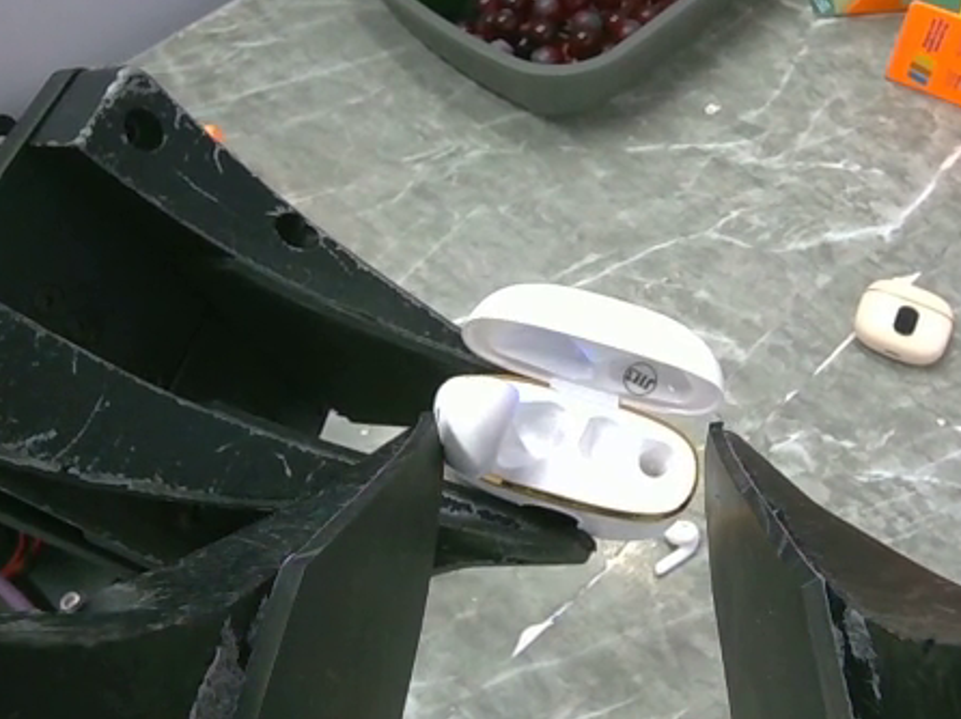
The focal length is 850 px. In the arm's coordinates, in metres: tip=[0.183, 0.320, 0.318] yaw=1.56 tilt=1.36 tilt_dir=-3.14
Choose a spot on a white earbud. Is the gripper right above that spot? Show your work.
White earbud: at (477, 407)
Spot straight below the gripper: (576, 480)
Error right in the picture ~ -0.019 m
Error up in the picture ~ 0.012 m
Picture right, in the arm's axes = (cos(yaw), sin(yaw)) = (cos(1.56), sin(1.56)) = (0.011, 1.000)
Picture up, in the arm's axes = (-sin(yaw), cos(yaw)) = (-1.000, 0.011)
Move = error right * picture right + error up * picture up = -0.019 * (0.011, 1.000) + 0.012 * (-1.000, 0.011) = (-0.012, -0.019) m
Goal = tip + move = (0.183, 0.320) + (-0.012, -0.019) = (0.171, 0.301) m
Length of the move = sqrt((-0.012)**2 + (-0.019)**2) = 0.022 m
Lined up (within 0.02 m)? 0.022 >= 0.02, so no
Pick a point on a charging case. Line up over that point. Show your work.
Charging case: at (572, 440)
Spot straight below the gripper: (576, 480)
Error right in the picture ~ -0.001 m
Error up in the picture ~ 0.008 m
Picture right, in the arm's axes = (cos(yaw), sin(yaw)) = (cos(1.56), sin(1.56)) = (0.011, 1.000)
Picture up, in the arm's axes = (-sin(yaw), cos(yaw)) = (-1.000, 0.011)
Move = error right * picture right + error up * picture up = -0.001 * (0.011, 1.000) + 0.008 * (-1.000, 0.011) = (-0.008, -0.001) m
Goal = tip + move = (0.183, 0.320) + (-0.008, -0.001) = (0.175, 0.319) m
Length of the move = sqrt((-0.008)**2 + (-0.001)**2) = 0.008 m
Lined up to begin with (within 0.02 m)? 0.008 < 0.02, so yes
